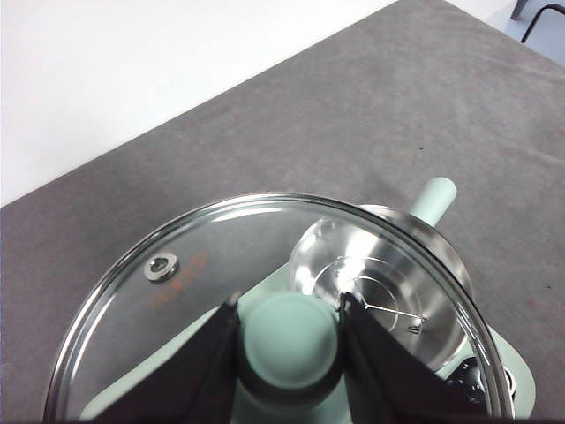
Operator: Give me the depth of point (297, 382).
Robot: About 0.095 m
Operator: Work out how far point (95, 296) is from the camera's viewpoint.
Robot: About 0.154 m
Operator: is point (78, 200) nearer to camera compared to point (108, 389)
Write 1 for yes and 0 for no.
Robot: 0
